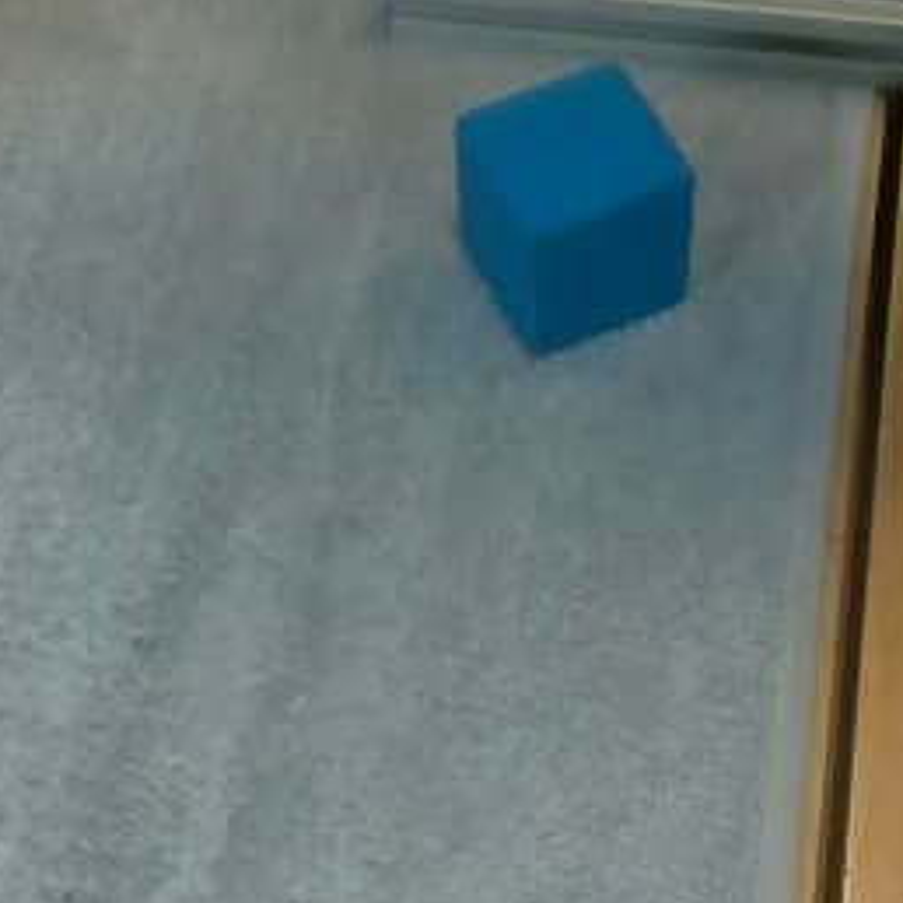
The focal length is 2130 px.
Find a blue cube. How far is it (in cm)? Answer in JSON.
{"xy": [572, 201], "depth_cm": 46.8}
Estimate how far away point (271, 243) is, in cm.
51.4
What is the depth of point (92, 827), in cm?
43.2
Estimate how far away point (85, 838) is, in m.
0.430
